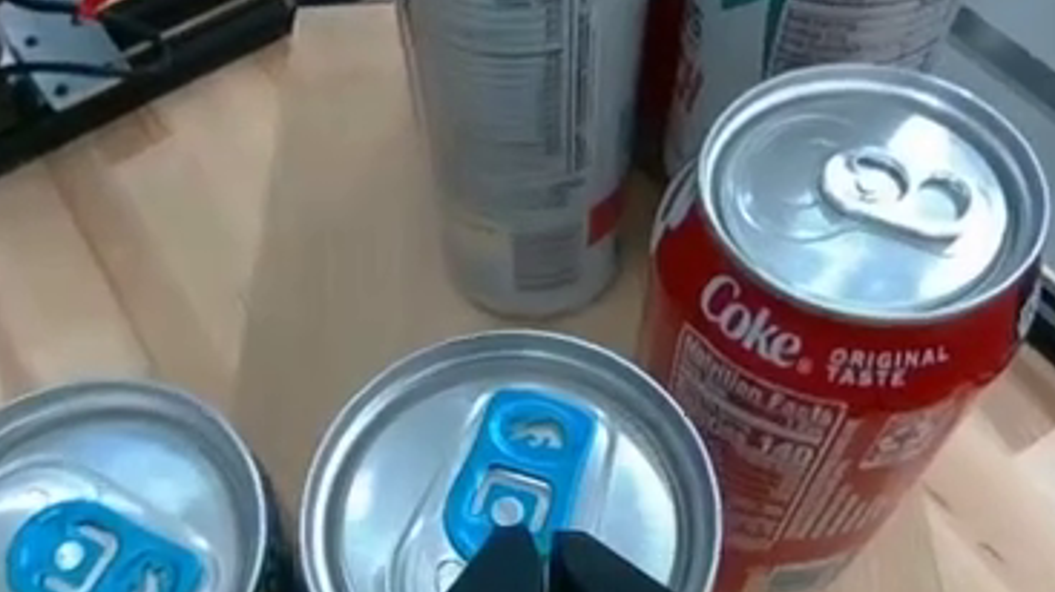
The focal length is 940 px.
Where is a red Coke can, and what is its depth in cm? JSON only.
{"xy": [855, 343], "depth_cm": 14.1}
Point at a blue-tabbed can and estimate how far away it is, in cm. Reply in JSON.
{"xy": [507, 498], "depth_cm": 12.4}
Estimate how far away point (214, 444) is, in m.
0.127
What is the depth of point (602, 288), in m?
0.284
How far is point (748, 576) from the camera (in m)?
0.223
